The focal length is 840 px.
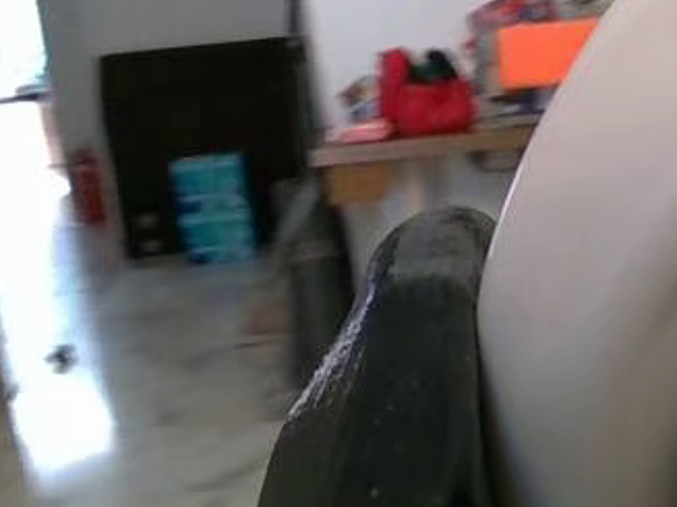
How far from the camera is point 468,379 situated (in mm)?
65

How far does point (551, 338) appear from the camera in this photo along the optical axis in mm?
62

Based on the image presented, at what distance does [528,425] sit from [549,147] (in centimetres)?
2.2

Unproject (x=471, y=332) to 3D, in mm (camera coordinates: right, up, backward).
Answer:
(11, -6, -68)

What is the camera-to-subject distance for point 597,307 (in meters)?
0.059

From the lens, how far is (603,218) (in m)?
0.059

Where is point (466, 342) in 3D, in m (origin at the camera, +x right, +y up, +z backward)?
(0.011, -0.007, -0.067)

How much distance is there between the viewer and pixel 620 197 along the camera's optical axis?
0.190 feet

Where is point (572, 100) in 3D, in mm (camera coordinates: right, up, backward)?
(20, 13, -67)

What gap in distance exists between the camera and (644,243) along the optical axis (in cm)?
5.6

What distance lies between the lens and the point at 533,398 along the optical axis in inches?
2.54

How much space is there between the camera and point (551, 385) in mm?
63

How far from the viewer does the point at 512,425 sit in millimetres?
67
